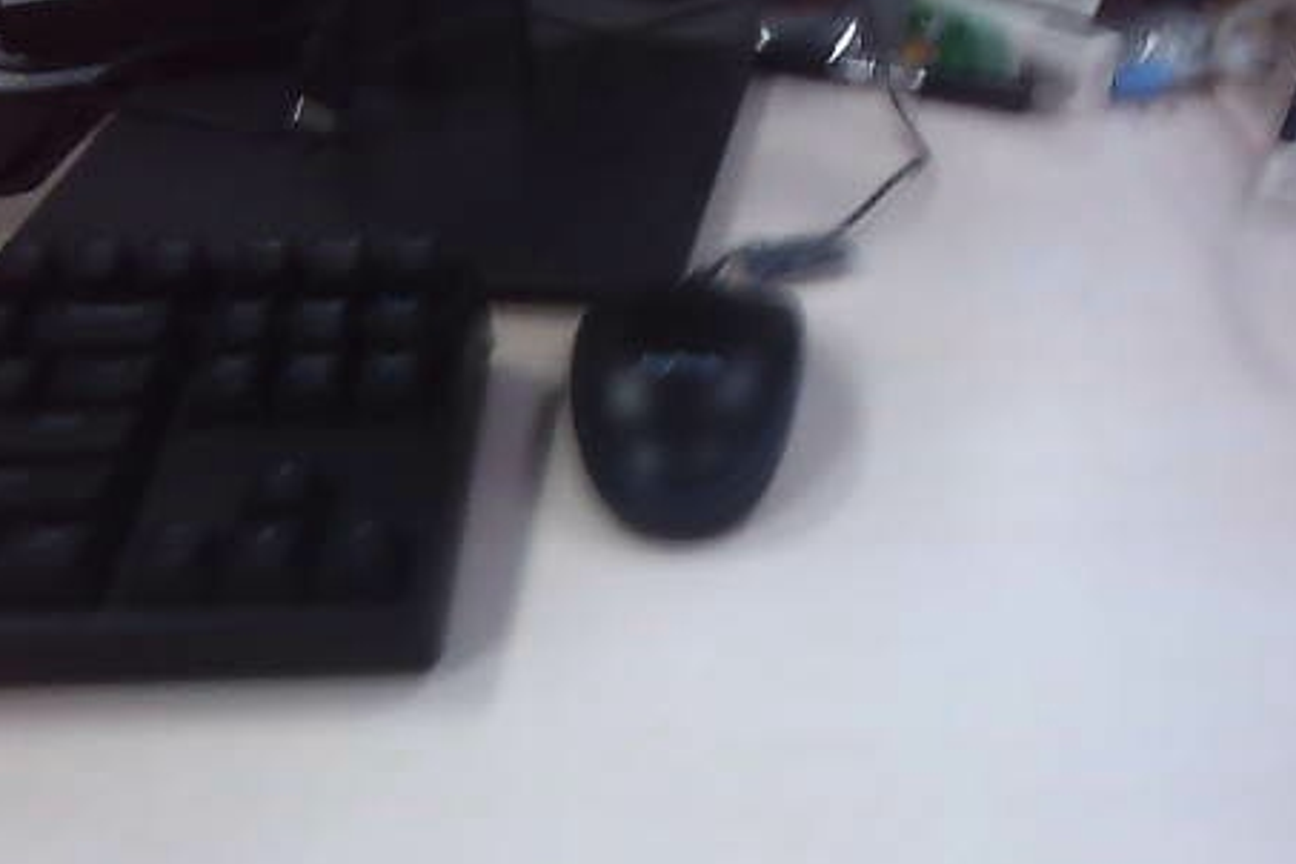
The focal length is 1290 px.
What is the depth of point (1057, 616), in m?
0.30
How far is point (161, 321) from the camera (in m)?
0.32
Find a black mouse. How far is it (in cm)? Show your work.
Pixel: (685, 370)
Endpoints: (573, 409), (793, 409)
Size in the image = 793 - 573 = 220 px
Physical size: about 5.6 cm
Distance = focal length * physical size / size in the image = 1290 * 5.6 / 220 = 32.8 cm
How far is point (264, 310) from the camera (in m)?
0.33
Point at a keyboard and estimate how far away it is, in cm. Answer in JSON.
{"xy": [92, 456], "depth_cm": 29.6}
